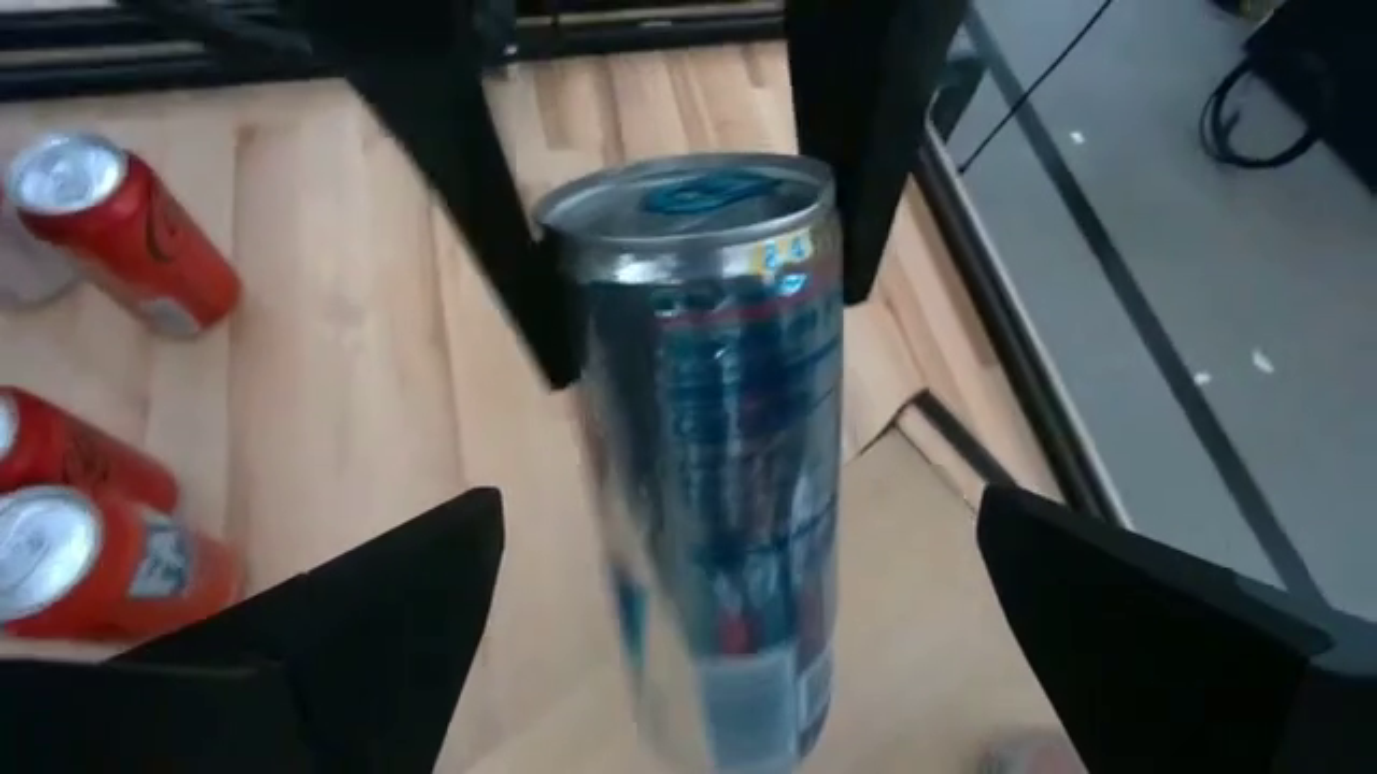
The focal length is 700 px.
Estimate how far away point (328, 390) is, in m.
0.449
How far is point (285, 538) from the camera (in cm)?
40.8
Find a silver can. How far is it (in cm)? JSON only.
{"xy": [711, 431], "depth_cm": 11.3}
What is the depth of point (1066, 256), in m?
1.699
